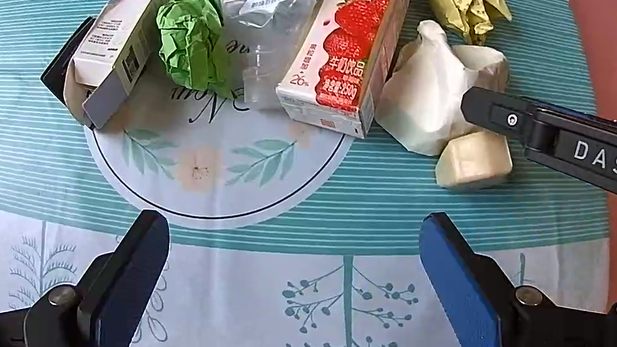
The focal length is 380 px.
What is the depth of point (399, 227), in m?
0.236
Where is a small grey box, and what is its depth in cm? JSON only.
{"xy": [117, 48], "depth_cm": 22.1}
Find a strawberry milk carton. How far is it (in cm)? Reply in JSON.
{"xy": [348, 41], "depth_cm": 22.5}
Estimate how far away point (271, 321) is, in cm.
21.5
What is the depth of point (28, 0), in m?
0.292
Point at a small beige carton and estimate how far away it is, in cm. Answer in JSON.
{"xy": [474, 160], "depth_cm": 19.4}
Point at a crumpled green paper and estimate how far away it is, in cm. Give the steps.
Position in the image: (191, 39)
Opposite edges: (161, 45), (222, 35)
Apparent span = √((222 − 161)² + (45 − 35)²) = 62 px
True span ≈ 3.8 cm
Depth = focal length × true span ÷ apparent span = 380 × 3.8 ÷ 62 = 23.3 cm
